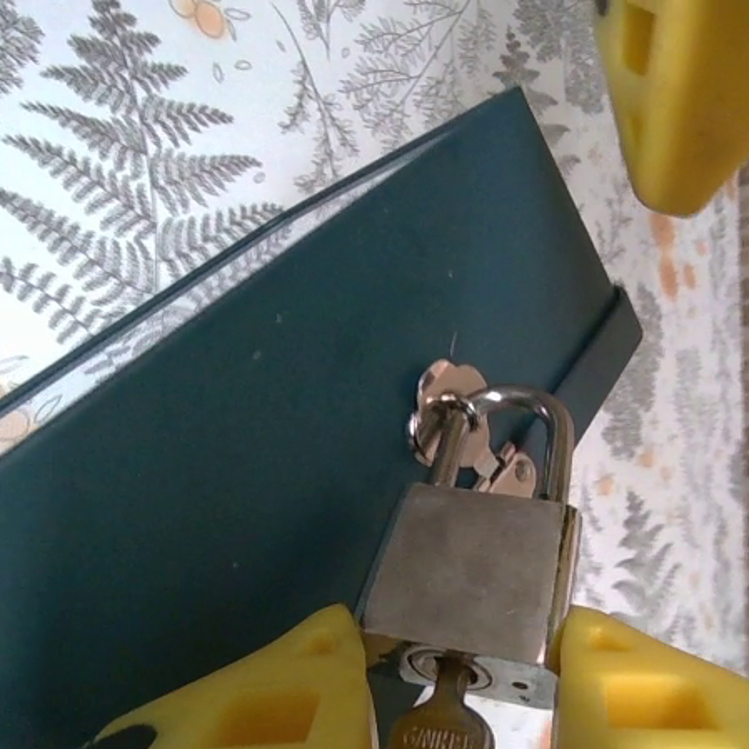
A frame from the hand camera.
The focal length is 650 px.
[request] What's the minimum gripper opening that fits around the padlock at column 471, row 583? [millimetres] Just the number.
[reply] 24
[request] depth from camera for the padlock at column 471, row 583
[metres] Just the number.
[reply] 0.084
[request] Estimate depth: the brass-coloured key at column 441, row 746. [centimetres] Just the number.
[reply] 8.1
